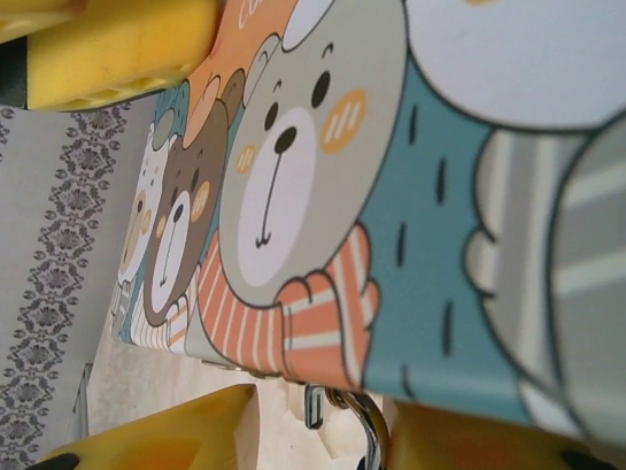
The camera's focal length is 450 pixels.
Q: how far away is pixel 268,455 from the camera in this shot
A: I'd estimate 0.184 metres.
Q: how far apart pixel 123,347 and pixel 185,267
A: 0.441 metres
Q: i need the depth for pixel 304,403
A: 0.166 metres from the camera.
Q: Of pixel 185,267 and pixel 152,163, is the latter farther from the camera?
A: Yes.
